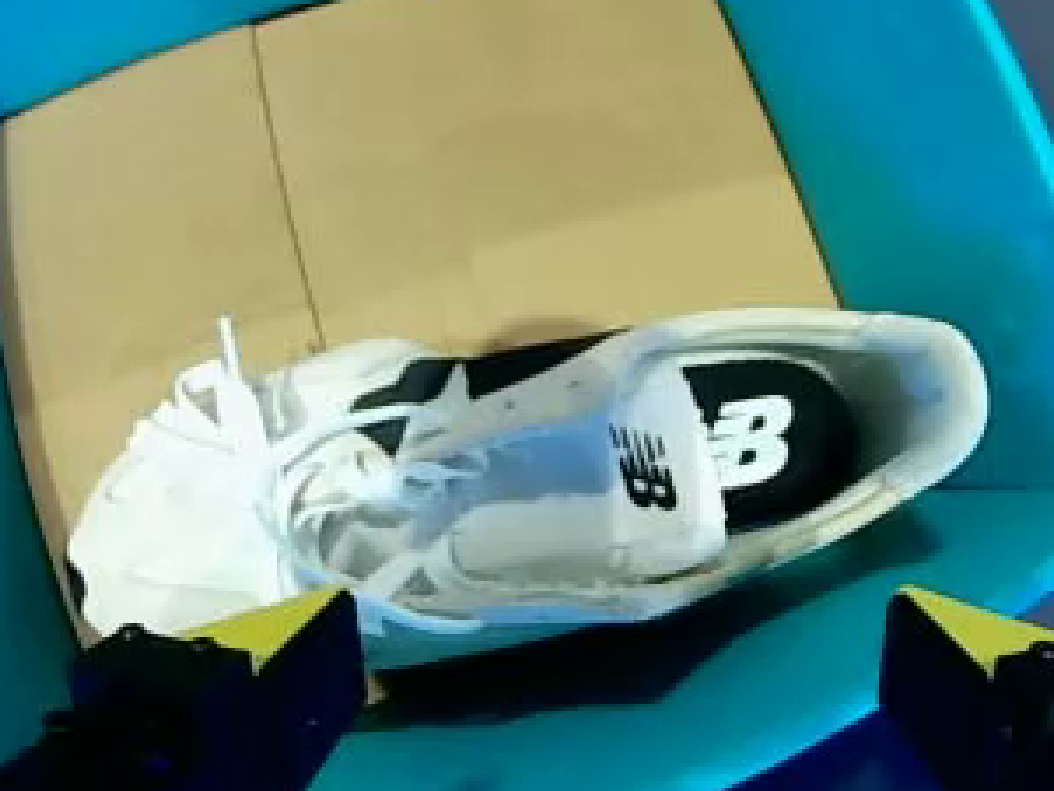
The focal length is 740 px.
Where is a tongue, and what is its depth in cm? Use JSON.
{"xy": [604, 495], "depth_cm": 17.9}
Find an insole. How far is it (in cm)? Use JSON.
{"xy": [782, 432], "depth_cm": 25.1}
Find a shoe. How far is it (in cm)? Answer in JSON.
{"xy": [519, 495], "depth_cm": 18.0}
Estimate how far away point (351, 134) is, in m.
0.278
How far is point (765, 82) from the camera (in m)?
0.318
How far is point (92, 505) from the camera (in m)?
0.187
